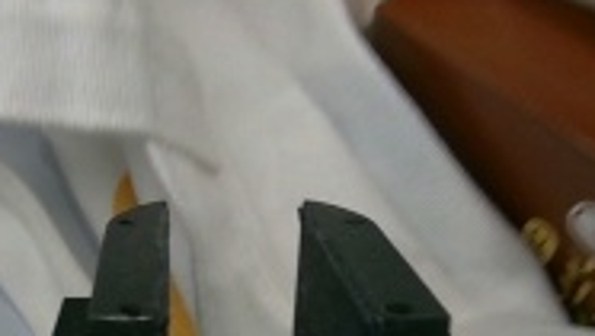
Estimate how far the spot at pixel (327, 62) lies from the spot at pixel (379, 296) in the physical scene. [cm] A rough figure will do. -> The distance is about 10 cm.
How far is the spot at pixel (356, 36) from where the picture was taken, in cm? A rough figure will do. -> Somewhere near 17 cm.
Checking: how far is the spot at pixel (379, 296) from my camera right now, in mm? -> Somewhere near 79 mm.
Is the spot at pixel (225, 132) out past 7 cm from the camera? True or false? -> true
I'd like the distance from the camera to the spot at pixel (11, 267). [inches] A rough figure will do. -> Roughly 7 in from the viewpoint.
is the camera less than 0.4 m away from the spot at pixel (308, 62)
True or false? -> true
